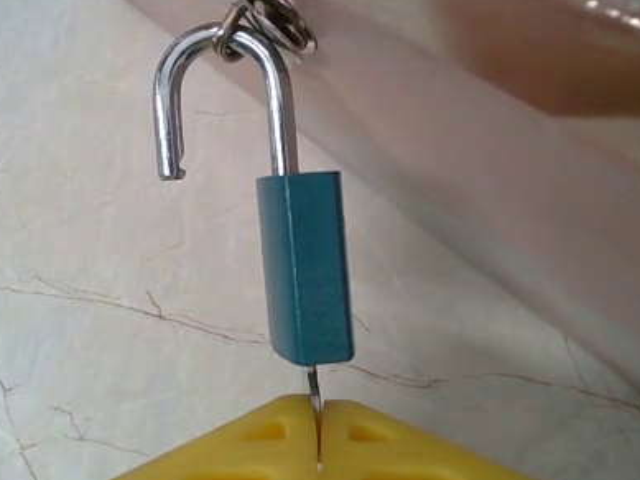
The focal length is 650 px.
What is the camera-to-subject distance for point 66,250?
0.16m

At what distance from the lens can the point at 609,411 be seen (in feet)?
0.37

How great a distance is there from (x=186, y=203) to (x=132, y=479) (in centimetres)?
9.0

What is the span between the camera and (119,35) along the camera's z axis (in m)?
0.19

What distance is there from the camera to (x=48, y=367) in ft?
0.48

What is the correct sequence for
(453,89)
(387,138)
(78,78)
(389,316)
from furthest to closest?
(78,78)
(389,316)
(387,138)
(453,89)

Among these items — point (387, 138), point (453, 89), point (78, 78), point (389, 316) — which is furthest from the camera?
point (78, 78)

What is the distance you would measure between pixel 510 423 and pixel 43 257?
0.11m

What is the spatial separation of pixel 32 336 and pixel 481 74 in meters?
0.13

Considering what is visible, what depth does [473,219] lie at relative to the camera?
4.04 inches

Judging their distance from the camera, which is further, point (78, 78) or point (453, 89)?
point (78, 78)

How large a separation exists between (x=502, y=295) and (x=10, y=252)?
0.12 meters

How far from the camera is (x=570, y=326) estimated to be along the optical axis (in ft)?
0.37

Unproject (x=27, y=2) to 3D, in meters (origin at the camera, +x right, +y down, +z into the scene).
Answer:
(-0.097, -0.079, 0.206)

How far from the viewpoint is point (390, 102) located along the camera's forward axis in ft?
0.28

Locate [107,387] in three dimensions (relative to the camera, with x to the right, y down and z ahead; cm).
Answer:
(-4.5, 3.1, 13.9)

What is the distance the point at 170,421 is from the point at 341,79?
7.8 cm

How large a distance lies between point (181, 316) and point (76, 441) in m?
0.03

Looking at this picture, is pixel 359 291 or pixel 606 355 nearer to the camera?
pixel 606 355

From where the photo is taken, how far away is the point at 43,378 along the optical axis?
0.14 meters

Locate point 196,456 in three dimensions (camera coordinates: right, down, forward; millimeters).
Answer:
(-14, 25, 76)

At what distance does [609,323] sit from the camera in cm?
9.4
